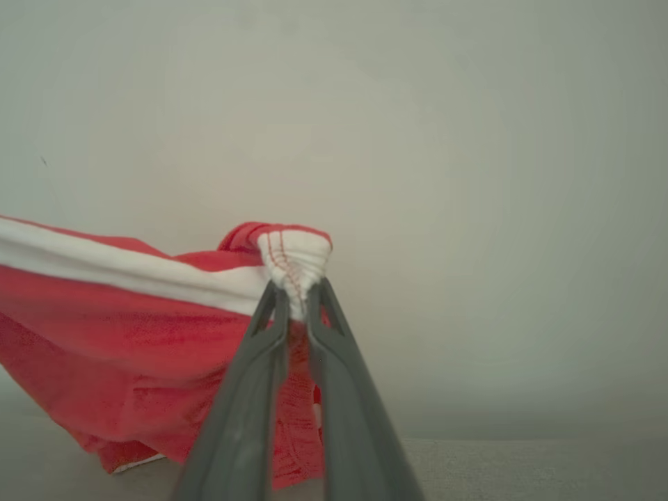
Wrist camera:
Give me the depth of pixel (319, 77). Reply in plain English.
28.8 cm.
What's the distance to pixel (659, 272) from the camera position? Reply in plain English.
29.3 cm or so.
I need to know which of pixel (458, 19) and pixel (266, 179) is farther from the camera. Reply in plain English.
Probably pixel (266, 179).
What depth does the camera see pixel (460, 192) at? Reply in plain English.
Roughly 30.0 cm.
